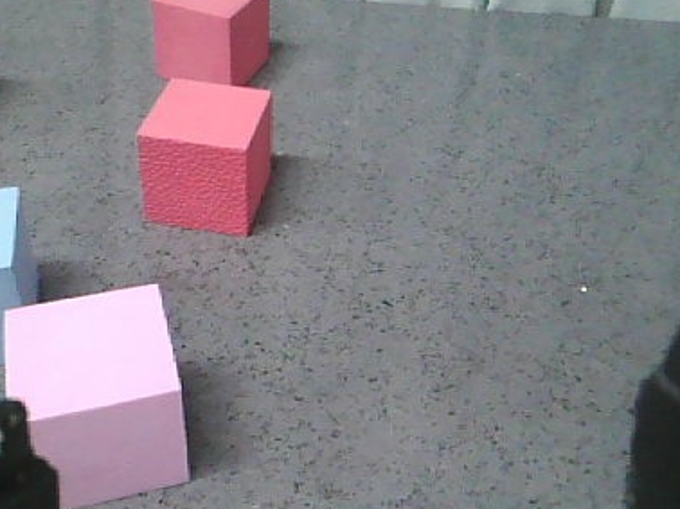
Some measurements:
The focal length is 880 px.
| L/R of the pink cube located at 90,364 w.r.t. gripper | Left |
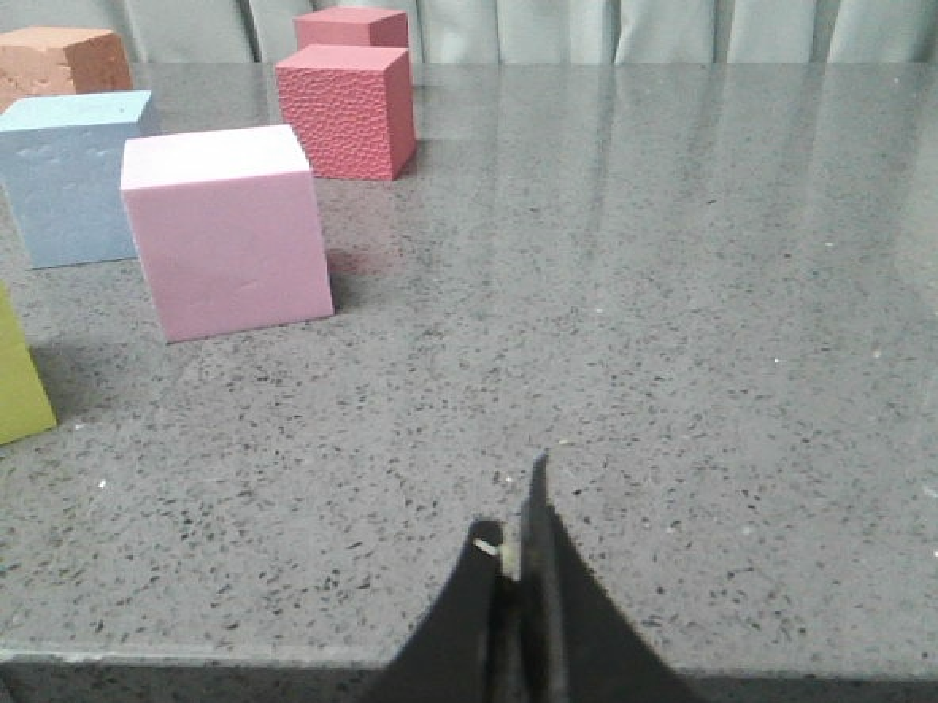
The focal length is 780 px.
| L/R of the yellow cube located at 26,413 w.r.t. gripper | Left |
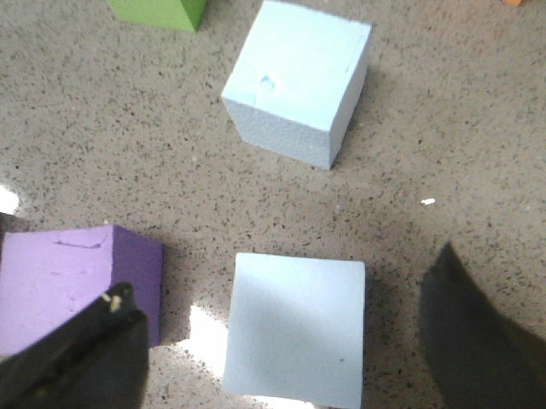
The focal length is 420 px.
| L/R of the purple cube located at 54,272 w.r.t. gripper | Left |
